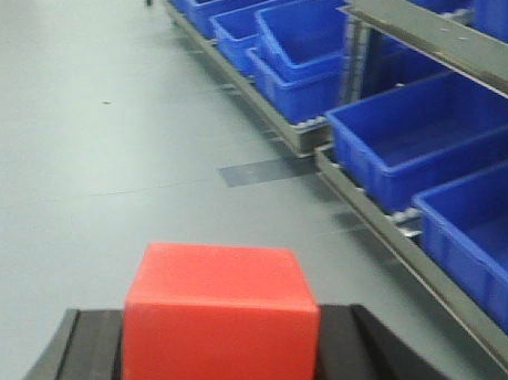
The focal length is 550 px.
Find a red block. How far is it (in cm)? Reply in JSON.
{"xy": [221, 322], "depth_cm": 9.7}
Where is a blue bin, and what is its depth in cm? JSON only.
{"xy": [495, 224], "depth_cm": 135.3}
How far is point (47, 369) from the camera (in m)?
0.093
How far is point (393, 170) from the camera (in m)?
1.363
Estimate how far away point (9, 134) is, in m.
2.314
